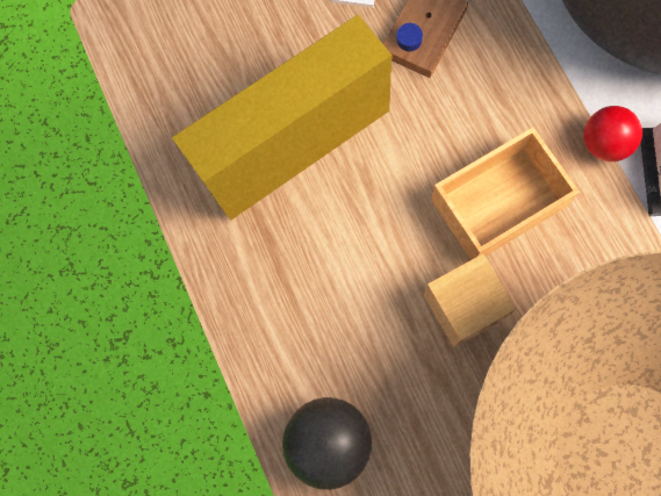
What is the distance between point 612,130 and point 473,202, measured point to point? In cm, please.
11

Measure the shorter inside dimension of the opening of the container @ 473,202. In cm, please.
5

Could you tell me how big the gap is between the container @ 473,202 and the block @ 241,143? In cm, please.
7

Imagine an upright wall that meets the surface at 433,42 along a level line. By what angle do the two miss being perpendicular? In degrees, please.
0

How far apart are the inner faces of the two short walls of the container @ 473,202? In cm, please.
7

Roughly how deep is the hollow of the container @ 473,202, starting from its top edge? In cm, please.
3

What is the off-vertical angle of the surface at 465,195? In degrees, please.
90

